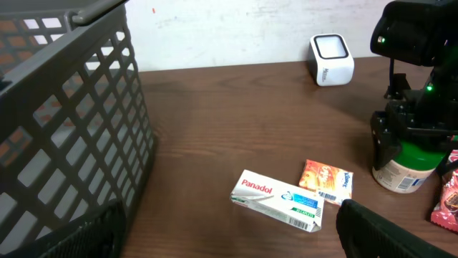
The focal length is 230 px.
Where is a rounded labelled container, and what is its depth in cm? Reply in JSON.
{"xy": [401, 176], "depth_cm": 32.3}
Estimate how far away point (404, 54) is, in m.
0.263
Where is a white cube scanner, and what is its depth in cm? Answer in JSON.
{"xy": [331, 63], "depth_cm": 53.2}
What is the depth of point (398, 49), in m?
0.266
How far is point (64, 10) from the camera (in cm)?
31.6
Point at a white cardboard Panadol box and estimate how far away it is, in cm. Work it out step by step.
Position in the image: (285, 201)
Edge pixels: (237, 183), (321, 216)
Size in the image = sqrt((321 - 237)^2 + (216 - 183)^2) = 90 px
Real size: about 12.5 cm
Depth = focal length * real size / size in the image = 230 * 12.5 / 90 = 31.9 cm
